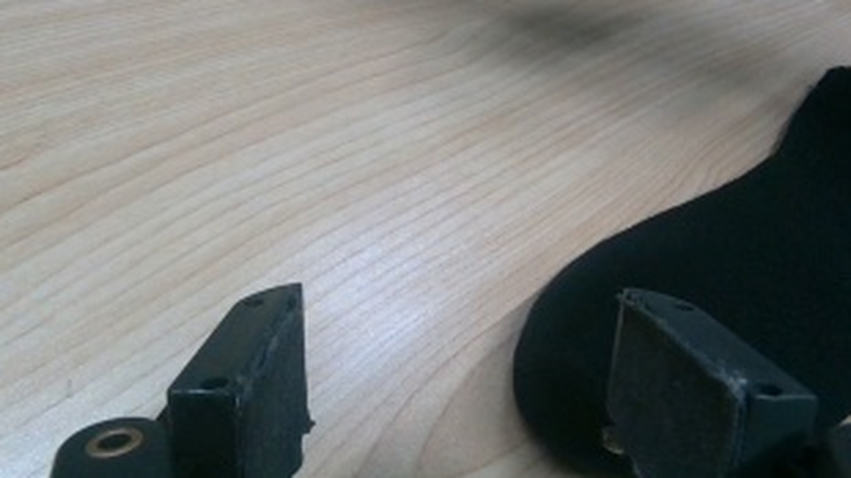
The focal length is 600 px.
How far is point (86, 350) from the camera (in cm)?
13.1
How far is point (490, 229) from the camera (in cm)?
17.8
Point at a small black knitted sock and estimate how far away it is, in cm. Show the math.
Pixel: (816, 251)
Edges: (692, 201), (849, 413)
Size in pixels = √((849 - 692)² + (413 - 201)²) = 264 px
Actual size ≈ 8.1 cm
Depth = focal length · actual size / size in pixels = 600 · 8.1 / 264 = 18.4 cm
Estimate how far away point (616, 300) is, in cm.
16.4
